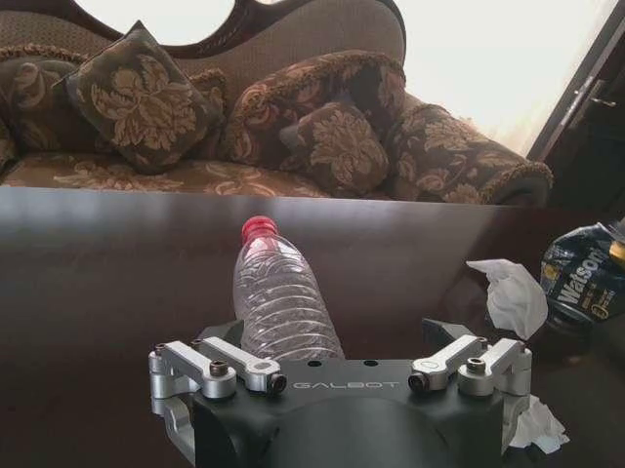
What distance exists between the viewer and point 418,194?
1420 mm

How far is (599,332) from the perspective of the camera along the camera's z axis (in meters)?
0.418

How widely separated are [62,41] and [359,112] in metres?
1.013

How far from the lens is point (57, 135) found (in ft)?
3.764

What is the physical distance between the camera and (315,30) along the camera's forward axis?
150.0 cm

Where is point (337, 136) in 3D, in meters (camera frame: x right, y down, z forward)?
(0.083, -0.362, 1.364)

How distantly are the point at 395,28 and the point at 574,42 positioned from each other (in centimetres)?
92.2

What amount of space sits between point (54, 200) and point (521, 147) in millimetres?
2247

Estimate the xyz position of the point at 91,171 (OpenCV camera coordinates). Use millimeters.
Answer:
(-659, -201, 1134)

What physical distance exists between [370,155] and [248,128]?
451 mm

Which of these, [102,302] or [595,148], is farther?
[595,148]

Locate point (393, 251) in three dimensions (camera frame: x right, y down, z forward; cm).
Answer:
(9.4, 1.4, 46.0)

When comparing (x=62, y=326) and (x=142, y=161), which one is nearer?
(x=62, y=326)

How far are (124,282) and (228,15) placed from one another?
143.4 centimetres

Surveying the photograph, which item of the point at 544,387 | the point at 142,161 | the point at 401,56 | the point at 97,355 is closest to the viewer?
the point at 97,355

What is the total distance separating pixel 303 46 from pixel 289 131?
1.341ft

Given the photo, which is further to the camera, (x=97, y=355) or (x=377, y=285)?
(x=377, y=285)

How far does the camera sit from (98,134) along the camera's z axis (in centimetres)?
117.0

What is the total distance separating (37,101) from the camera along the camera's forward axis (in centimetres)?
108.4

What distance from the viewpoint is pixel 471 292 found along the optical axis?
42.5 cm

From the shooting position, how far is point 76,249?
0.332 m

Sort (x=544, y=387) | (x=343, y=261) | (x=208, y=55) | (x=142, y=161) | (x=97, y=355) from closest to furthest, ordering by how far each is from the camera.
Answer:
(x=97, y=355), (x=544, y=387), (x=343, y=261), (x=142, y=161), (x=208, y=55)

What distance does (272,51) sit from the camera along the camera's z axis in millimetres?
1487
